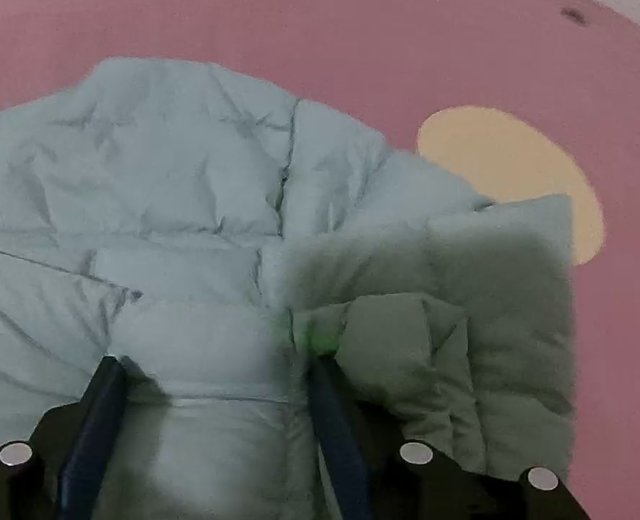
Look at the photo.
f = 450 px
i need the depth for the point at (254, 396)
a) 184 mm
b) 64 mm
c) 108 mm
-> c) 108 mm
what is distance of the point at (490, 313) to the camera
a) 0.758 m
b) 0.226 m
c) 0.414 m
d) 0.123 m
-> d) 0.123 m
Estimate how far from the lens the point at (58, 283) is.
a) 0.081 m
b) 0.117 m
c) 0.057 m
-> b) 0.117 m
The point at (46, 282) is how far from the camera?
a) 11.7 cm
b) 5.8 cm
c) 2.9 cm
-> a) 11.7 cm
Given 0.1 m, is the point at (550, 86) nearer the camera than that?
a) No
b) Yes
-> a) No
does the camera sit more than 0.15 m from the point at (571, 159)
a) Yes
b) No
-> a) Yes
